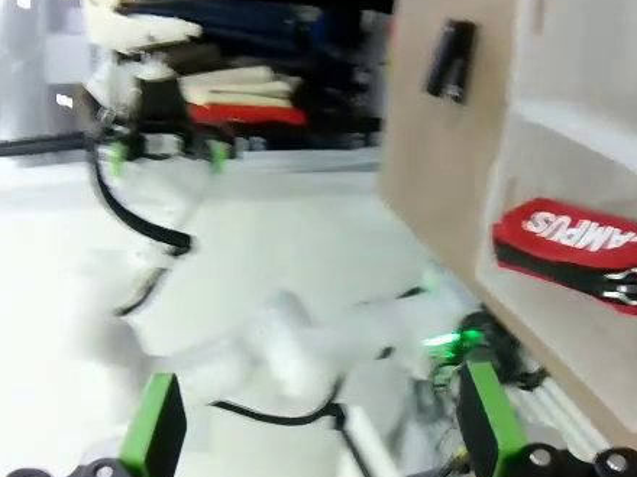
What's the distance from my viewpoint to the pouch @ x=588, y=247 (centimeters)? No need to be exact. Don't use digits. Forty-six centimetres
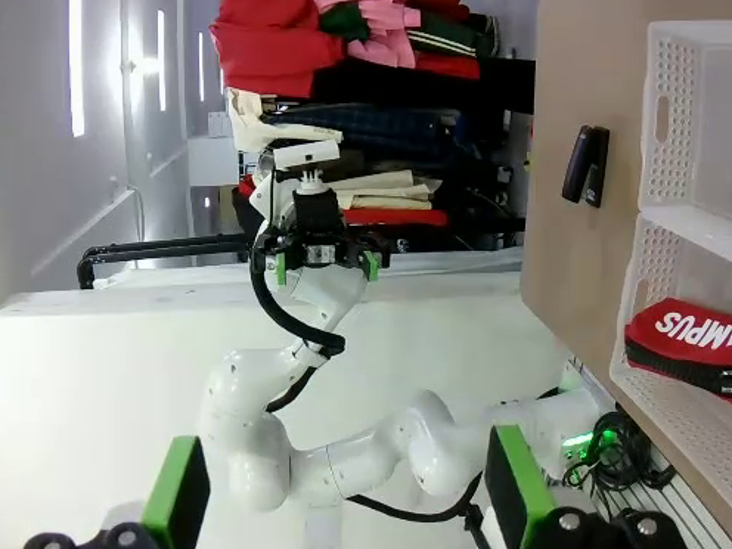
What's the distance from my viewpoint to the stapler @ x=588, y=164 (centimeters)? No need to be exact. Don't use digits. Seventy-two centimetres
